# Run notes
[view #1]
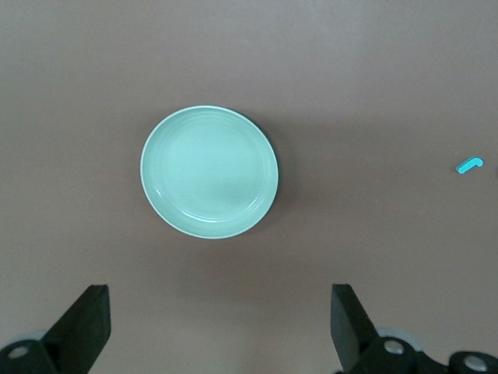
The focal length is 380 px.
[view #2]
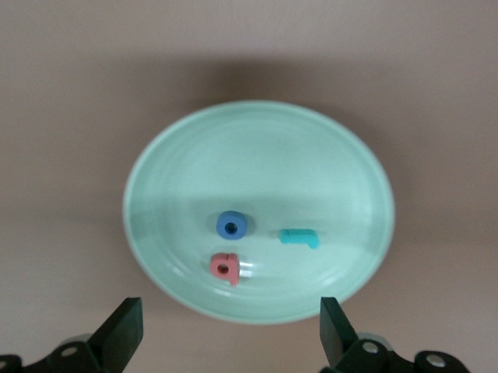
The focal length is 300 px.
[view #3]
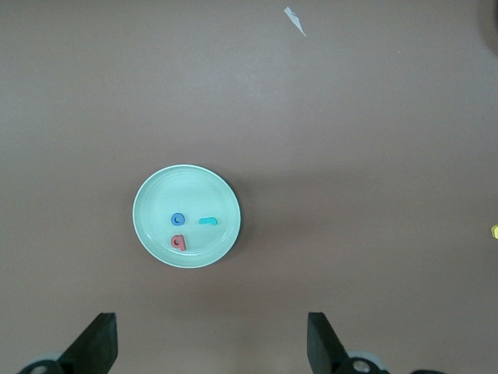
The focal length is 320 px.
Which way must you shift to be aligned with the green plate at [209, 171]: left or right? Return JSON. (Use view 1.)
{"value": "left"}
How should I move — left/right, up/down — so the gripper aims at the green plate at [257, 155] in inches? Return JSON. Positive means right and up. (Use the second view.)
{"right_in": 0.6, "up_in": 3.2}
